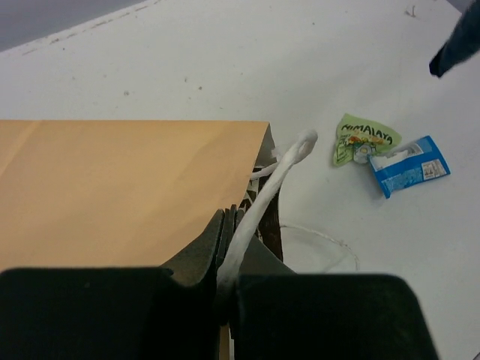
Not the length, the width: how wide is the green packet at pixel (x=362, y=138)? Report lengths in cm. 8.2
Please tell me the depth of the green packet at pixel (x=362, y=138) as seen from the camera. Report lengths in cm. 41.4
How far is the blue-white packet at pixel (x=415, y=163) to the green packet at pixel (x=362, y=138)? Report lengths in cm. 8.0
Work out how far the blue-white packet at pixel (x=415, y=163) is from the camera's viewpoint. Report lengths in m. 0.405
